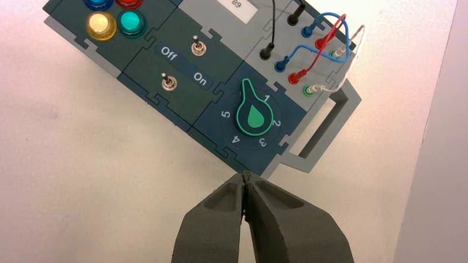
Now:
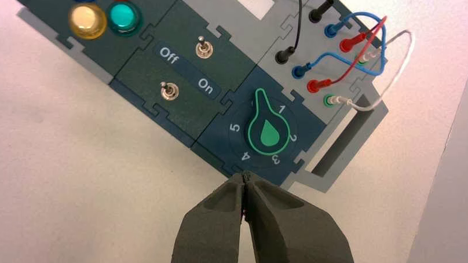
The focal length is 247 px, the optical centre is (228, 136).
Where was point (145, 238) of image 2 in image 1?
[146, 225]
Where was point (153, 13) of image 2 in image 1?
[155, 19]
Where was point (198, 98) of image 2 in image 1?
[193, 88]
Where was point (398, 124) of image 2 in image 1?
[377, 118]
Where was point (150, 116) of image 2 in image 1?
[152, 104]
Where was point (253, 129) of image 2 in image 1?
[241, 113]
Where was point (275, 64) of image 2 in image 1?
[260, 60]
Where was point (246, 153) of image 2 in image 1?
[236, 136]
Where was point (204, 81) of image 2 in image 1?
[198, 74]
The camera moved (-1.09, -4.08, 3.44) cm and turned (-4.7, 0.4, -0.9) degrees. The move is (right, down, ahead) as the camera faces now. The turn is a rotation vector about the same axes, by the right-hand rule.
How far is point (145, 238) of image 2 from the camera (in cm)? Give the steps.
In image 1: (146, 225)
Lens distortion: small
Corrected for the turn = (146, 225) rotated by (4.7, -0.4, 0.9) degrees = (145, 202)
Disparity in y = 202 - 238 = -36 px
Pixels from centre = 202 - 136 = 66 px
Depth = (focal length × move down - pixels from centre × move ahead) / disparity = (247 × (-4.08) - 66 × 3.44) / (-36) = (-1007.76 - 227.04) / (-36) = -1234.8 / (-36) = 34.3 cm
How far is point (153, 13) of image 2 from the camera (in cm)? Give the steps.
In image 1: (155, 19)
Lens distortion: small
Corrected for the turn = (155, 19) rotated by (4.7, -0.4, 0.9) degrees = (152, -8)
Disparity in y = -8 - 13 = -21 px
Pixels from centre = -8 - 136 = -144 px
Depth = (focal length × move down - pixels from centre × move ahead) / disparity = (247 × (-4.08) - (-144) × 3.44) / (-21) = (-1007.76 - (-495.36)) / (-21) = -512.4 / (-21) = 24.4 cm
